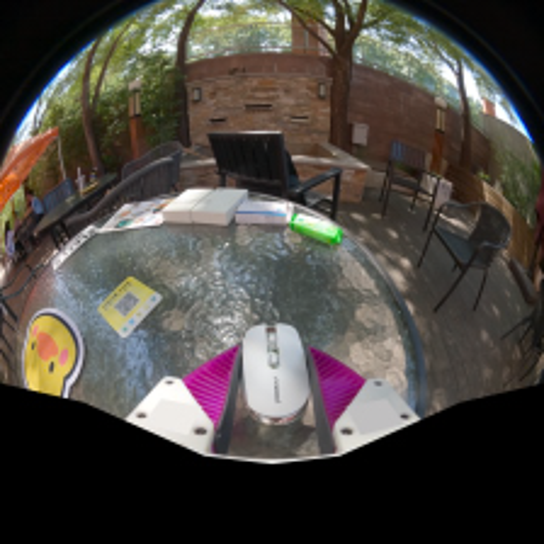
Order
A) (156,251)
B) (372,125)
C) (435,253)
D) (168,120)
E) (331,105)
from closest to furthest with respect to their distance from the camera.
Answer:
(156,251), (435,253), (168,120), (331,105), (372,125)

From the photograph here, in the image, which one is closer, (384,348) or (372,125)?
(384,348)

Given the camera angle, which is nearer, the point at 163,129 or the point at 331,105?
the point at 163,129

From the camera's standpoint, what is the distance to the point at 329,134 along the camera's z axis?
3.256 meters

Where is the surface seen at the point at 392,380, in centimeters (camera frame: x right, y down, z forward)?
(12.1, 11.0, 16.8)

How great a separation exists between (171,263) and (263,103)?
12.864 feet

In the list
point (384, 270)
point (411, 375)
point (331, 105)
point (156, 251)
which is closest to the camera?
point (411, 375)

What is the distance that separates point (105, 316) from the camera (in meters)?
0.217

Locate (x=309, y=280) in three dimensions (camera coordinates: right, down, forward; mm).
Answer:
(49, 12, 276)

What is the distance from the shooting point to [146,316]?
22.5 centimetres

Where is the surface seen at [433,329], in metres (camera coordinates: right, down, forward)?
(1.003, 0.359, 0.995)

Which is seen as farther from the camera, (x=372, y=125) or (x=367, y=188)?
(x=372, y=125)

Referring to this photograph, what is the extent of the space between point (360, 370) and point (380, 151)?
15.686 feet

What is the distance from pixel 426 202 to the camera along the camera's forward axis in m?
2.628

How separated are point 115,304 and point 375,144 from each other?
479.4cm

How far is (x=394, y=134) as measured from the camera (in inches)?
126.35

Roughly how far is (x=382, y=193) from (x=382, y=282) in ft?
8.515

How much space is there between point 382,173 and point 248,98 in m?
2.623

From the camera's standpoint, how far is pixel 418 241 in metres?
1.720

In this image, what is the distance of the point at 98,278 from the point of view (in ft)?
0.891

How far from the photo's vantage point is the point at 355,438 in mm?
56

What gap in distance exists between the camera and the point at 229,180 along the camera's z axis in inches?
83.12

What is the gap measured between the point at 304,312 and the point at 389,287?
12.8 centimetres
